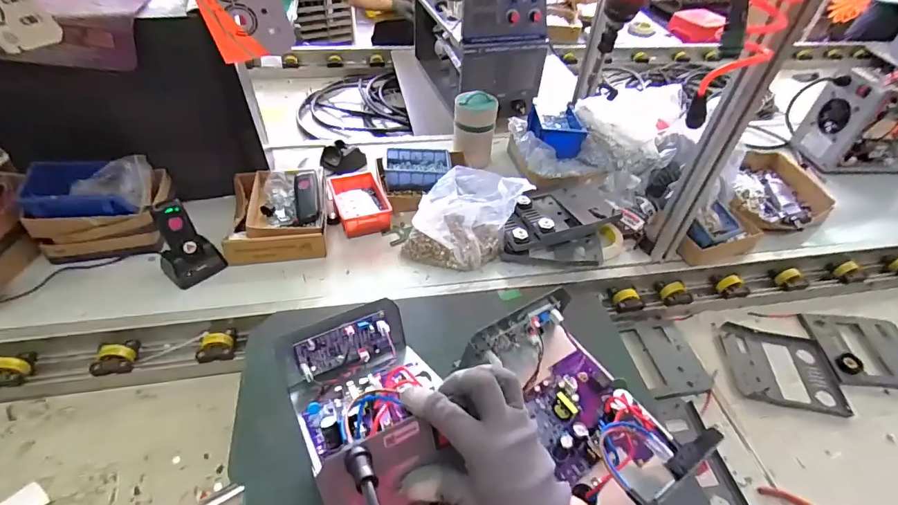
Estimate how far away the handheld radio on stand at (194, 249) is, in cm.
75.3
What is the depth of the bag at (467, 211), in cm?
78.8
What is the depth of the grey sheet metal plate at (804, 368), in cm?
82.7
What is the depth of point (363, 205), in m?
0.895
